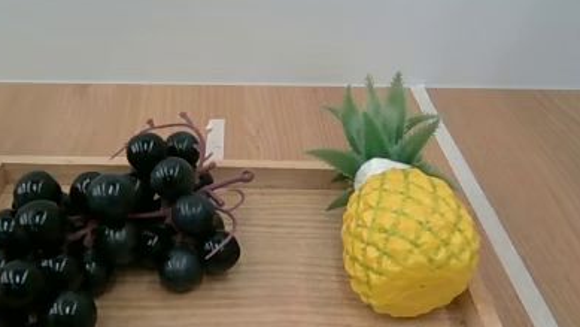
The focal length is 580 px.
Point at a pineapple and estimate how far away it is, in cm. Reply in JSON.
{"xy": [412, 241], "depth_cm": 23.3}
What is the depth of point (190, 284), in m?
0.270
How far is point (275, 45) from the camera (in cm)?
45.7
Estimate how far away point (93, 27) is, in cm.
44.5
